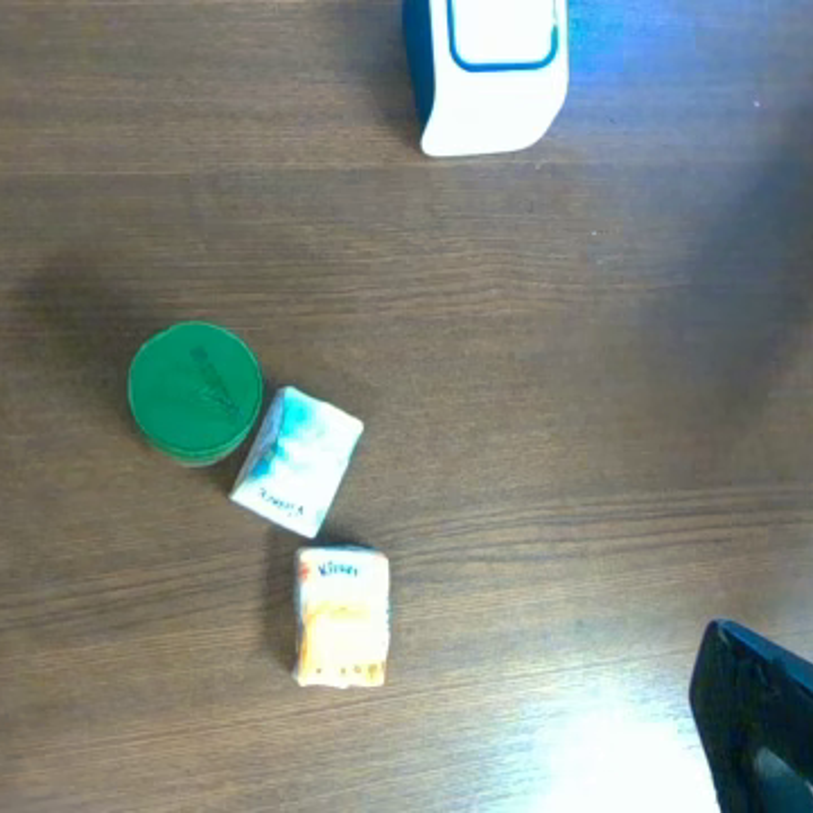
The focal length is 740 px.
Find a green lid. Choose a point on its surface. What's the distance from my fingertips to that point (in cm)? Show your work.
Where the fingertips would meet: pixel (328, 668), depth: about 9.5 cm
Green lid: pixel (195, 382), depth: about 36.3 cm
Ahead = object depth - fingertip depth = 36.3 - 9.5 = 26.8 cm
Right of the fingertips: about -6.8 cm
Down from the fingertips: about -4.6 cm
Distance = sqrt(ahead^2 + right^2 + down^2) = sqrt(26.8^2 + (-6.8)^2 + (-4.6)^2) = 28.0 cm
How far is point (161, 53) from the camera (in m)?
0.47
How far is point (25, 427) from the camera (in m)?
0.42
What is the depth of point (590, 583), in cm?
47.7
